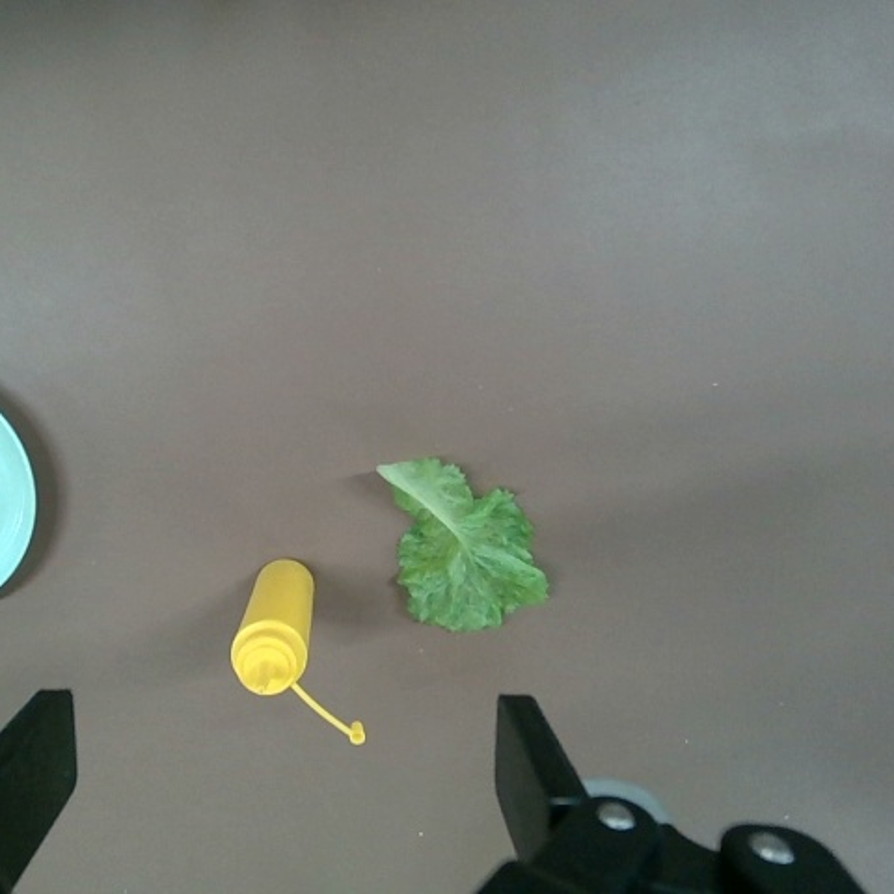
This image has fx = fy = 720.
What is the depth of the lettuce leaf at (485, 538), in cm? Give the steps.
True span: about 10.9 cm
Edges: (398, 553), (532, 530)
Span in pixels = sqrt((532 - 398)^2 + (553 - 530)^2) = 136 px
Distance from the camera = focal length * true span / span in pixels = 720 * 10.9 / 136 = 57.7 cm
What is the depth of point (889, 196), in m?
0.539
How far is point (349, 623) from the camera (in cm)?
59.2
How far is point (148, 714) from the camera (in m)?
0.605
